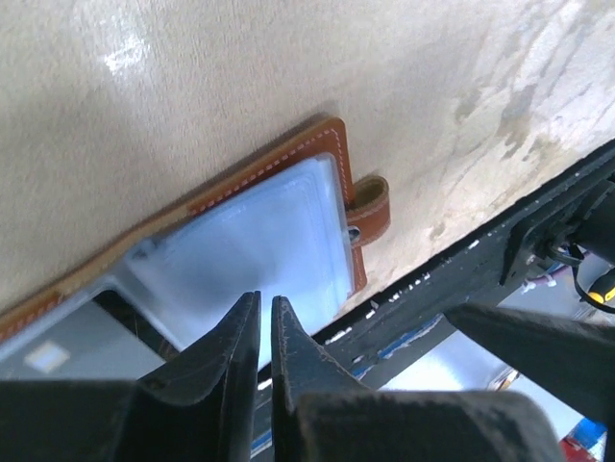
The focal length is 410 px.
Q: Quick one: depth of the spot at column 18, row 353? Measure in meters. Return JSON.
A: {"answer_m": 0.112}
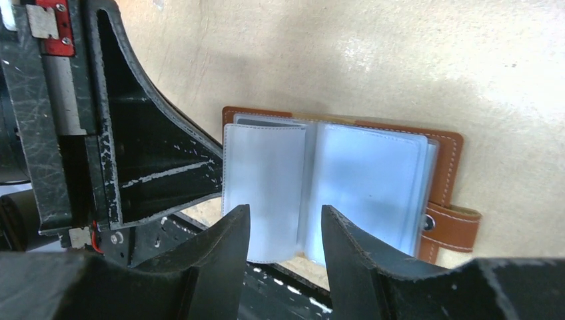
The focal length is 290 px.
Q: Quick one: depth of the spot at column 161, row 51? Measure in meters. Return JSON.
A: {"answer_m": 0.244}
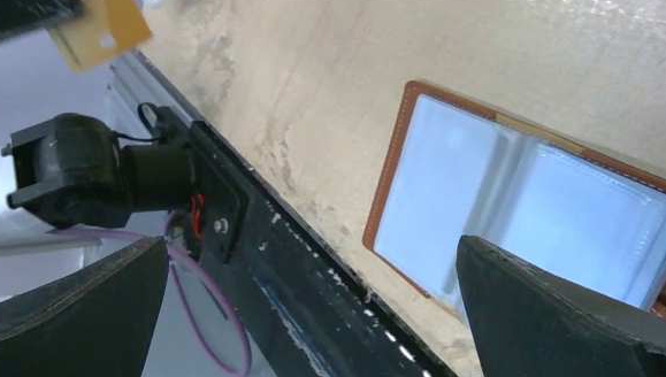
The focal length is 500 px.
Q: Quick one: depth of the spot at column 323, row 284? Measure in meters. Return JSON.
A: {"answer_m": 0.342}
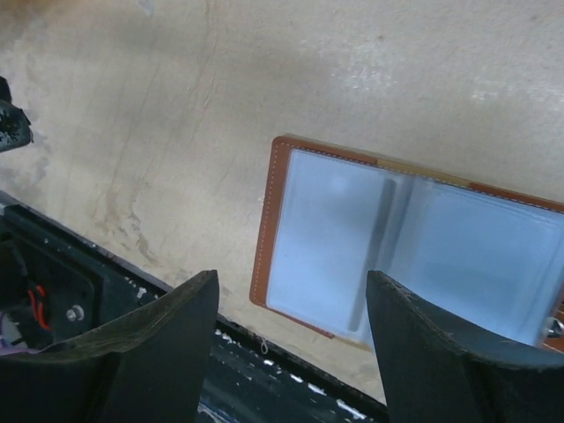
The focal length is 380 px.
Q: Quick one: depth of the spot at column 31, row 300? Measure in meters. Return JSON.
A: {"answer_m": 0.333}
